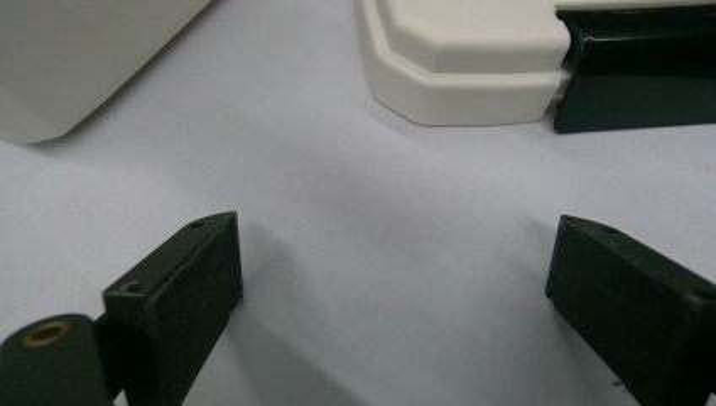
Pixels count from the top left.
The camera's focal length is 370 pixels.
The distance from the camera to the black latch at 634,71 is 11.1 cm.
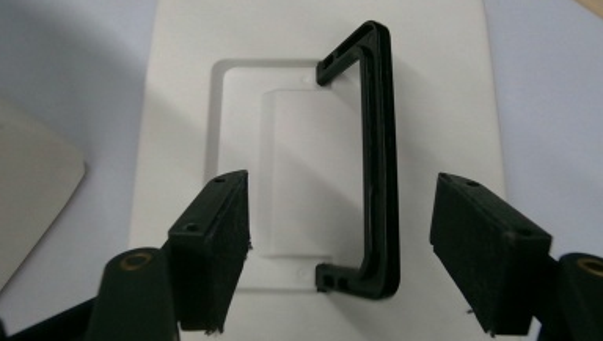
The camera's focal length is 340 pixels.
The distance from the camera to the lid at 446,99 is 17.2 cm.
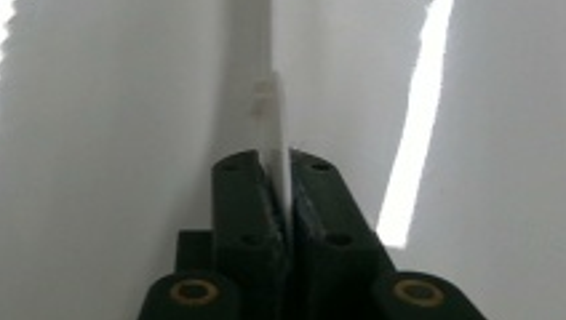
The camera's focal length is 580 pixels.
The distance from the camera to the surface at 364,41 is 19.2 cm.
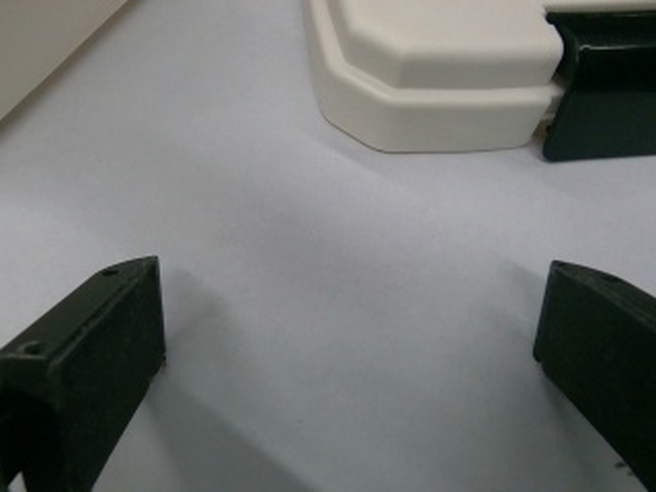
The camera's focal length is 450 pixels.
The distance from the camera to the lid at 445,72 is 11.0 cm.
